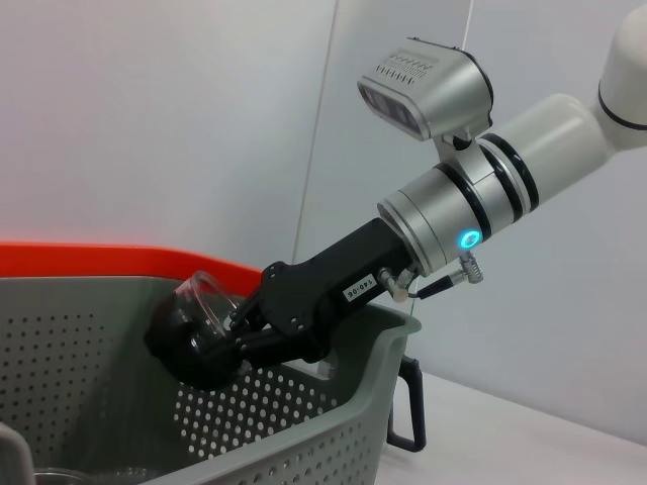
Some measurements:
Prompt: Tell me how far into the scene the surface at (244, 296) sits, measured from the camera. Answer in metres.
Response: It's 0.482 metres away.

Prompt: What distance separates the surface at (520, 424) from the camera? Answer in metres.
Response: Around 0.809 metres.

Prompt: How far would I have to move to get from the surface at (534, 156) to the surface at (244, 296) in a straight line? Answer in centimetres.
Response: Roughly 23.5 centimetres in a straight line.

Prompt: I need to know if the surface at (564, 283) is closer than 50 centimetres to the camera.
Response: no

